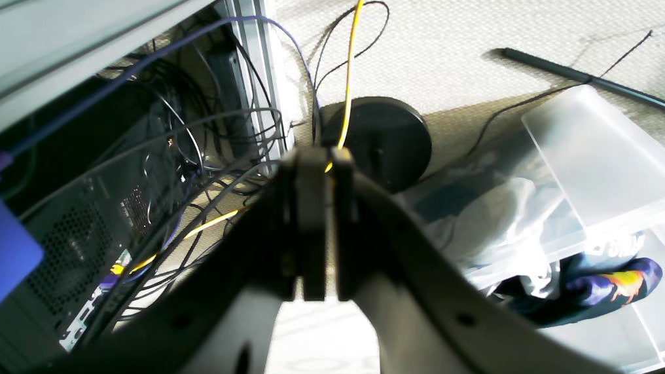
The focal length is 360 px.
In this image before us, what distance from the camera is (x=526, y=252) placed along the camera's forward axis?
1.677ft

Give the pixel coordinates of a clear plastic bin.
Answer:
[612,219]

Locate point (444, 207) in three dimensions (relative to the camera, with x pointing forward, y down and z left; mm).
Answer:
(687, 40, -214)

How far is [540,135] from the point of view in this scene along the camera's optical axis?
623 mm

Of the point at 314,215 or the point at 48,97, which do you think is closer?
the point at 314,215

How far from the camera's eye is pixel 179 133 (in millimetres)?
643

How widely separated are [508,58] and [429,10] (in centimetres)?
16.2

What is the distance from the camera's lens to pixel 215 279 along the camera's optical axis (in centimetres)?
6.9

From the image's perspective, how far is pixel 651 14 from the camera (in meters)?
0.56

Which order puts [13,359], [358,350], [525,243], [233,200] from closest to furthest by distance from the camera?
1. [13,359]
2. [525,243]
3. [233,200]
4. [358,350]

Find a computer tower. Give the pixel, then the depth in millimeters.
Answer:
(103, 219), 482 millimeters

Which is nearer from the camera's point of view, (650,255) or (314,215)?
(314,215)

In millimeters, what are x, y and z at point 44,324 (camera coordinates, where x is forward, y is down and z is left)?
(395, 157, 328)

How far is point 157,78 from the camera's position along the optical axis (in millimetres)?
634

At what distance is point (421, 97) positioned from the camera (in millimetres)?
674

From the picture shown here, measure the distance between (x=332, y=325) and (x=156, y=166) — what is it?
0.83 meters

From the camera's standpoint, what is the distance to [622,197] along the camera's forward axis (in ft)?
1.48

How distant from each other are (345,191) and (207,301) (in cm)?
4.5

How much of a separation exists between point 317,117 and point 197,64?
0.24m
